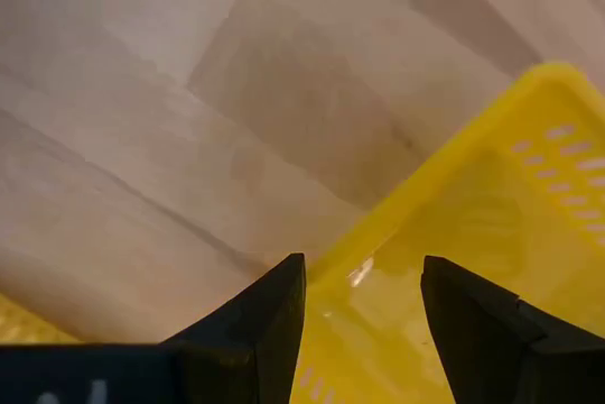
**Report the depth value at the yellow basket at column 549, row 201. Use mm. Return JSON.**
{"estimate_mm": 159}

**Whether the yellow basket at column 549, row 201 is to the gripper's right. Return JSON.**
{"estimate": true}

